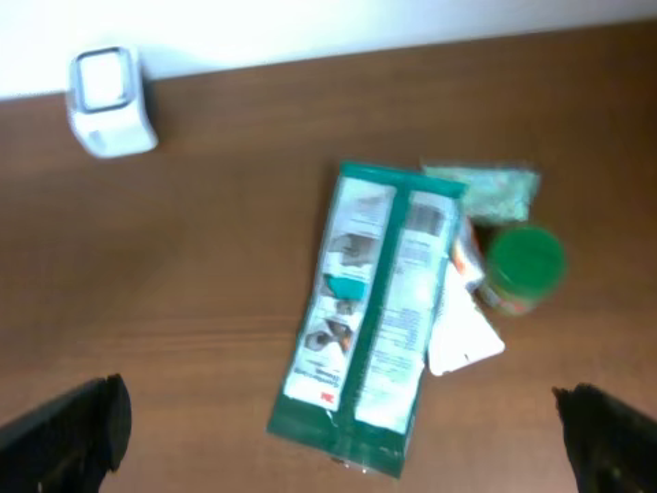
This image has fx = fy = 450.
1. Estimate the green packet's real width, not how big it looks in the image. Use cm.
12.7 cm
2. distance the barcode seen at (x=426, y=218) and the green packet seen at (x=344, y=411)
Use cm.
21.1 cm
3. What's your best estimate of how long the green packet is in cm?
29.9 cm
